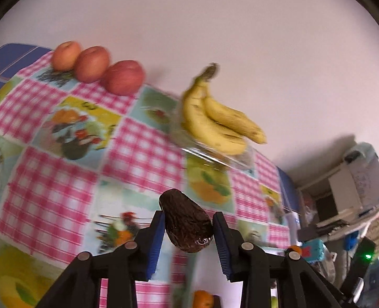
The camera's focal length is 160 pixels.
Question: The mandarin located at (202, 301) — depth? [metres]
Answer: 0.138 m

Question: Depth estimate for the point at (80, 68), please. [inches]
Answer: 8.5 in

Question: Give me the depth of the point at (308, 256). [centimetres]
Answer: 34.3 cm

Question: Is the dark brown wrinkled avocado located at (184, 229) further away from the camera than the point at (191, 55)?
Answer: no

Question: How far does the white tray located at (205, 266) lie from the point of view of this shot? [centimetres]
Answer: 19.7 cm

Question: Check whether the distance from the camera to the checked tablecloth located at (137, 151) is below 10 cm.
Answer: no

